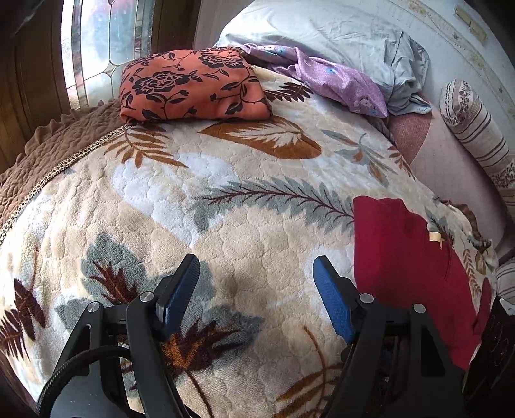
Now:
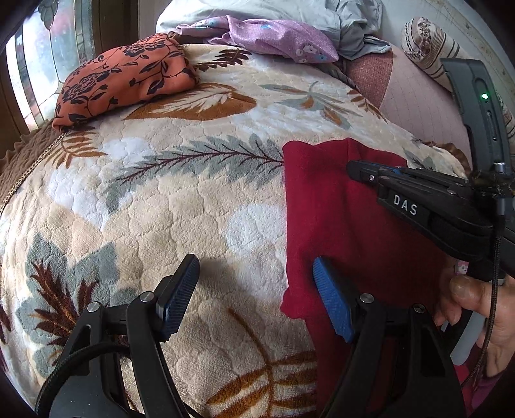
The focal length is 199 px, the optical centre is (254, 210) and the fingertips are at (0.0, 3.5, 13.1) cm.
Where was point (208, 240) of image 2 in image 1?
[292, 272]
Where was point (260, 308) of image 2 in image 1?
[323, 327]
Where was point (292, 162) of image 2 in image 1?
[362, 216]
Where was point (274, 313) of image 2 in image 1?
[331, 331]
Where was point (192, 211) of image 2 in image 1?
[280, 245]
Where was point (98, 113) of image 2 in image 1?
[173, 117]
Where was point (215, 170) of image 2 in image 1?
[295, 212]
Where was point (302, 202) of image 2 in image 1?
[369, 252]
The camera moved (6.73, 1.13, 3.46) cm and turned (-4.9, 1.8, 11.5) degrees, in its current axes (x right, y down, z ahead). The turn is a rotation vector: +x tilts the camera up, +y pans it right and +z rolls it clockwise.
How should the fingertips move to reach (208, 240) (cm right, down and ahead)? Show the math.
Same point in image 1: (292, 272)
Lens distortion: small
Without the rotation = (292, 272) rotated by (4.9, -1.8, -11.5) degrees = (294, 246)
Disparity in x = 294 - 208 = 86 px
Pixels from centre = 294 - 254 = 40 px
Depth = (focal length · move right - pixels from centre · move ahead) / disparity = (199 · 6.73 - 40 · 3.46) / 86 = (1339.27 - 138.4) / 86 = 1200.87 / 86 = 14.0 cm
Right of the camera = (x - centre x) · depth / focal length = (208 - 254) · 14.0 / 199 = -3.2 cm
Down from the camera = (y - centre y) · depth / focal length = (240 - 210) · 14.0 / 199 = 2.1 cm
From the fingertips = (right, down, depth) - fingertips = (-3.2, 2.1, 14.0) - (0.0, 3.5, 13.1) = (-3.2, -1.4, 0.9) cm
Between the fingers? maybe
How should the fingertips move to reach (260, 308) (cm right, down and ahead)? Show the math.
Same point in image 1: (323, 327)
Lens distortion: too large to triangulate
Depth by eye ≈ 11.4 cm
Right of the camera ≈ 0.3 cm
Down from the camera ≈ 6.2 cm
From the fingertips = (right, down, depth) - fingertips = (0.3, 6.2, 11.4) - (0.0, 3.5, 13.1) = (0.3, 2.7, -1.7) cm
Between the fingers? no
